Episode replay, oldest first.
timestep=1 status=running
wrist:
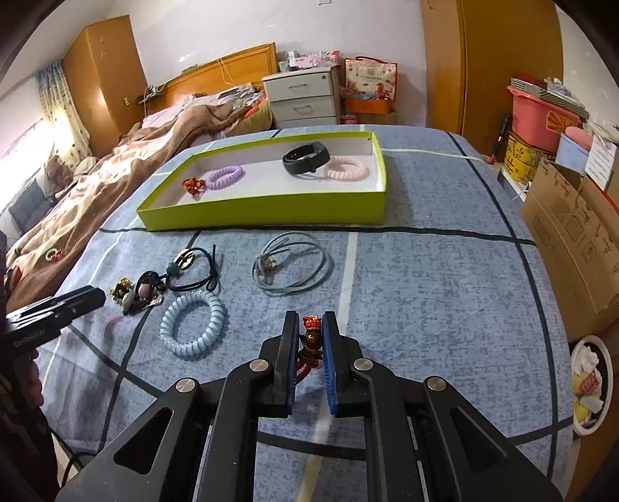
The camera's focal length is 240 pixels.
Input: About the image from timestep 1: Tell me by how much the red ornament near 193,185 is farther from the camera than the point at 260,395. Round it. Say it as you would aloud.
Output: Eight inches
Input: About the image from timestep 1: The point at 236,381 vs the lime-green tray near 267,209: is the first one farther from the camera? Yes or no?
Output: No
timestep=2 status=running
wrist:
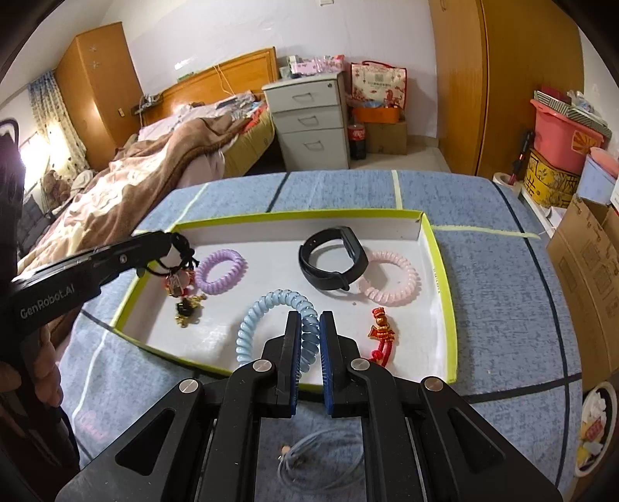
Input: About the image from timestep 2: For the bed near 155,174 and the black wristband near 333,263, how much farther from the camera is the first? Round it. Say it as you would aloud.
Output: Nineteen inches
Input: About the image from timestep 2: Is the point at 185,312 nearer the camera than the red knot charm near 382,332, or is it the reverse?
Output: The red knot charm near 382,332
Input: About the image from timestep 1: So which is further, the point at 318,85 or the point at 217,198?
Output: The point at 318,85
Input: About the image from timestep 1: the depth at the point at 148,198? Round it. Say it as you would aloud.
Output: Ten inches
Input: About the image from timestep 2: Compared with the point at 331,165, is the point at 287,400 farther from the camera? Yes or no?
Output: No
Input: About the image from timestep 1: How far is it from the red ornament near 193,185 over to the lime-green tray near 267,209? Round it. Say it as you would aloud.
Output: Six inches
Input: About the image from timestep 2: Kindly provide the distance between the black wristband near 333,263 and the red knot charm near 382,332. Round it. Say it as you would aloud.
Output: Three inches
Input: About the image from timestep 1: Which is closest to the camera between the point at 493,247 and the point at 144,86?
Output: The point at 493,247
